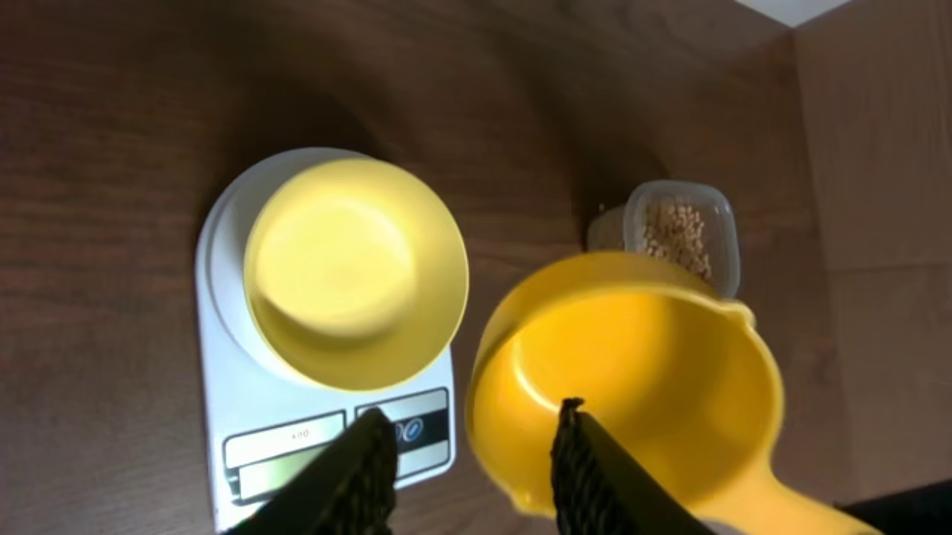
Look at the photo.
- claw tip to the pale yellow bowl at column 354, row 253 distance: 8.2 inches
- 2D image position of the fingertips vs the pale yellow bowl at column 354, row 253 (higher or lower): lower
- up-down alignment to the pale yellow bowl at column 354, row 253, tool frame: 1.8 inches down
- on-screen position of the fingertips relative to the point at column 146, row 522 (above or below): above
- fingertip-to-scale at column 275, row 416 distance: 8.5 inches
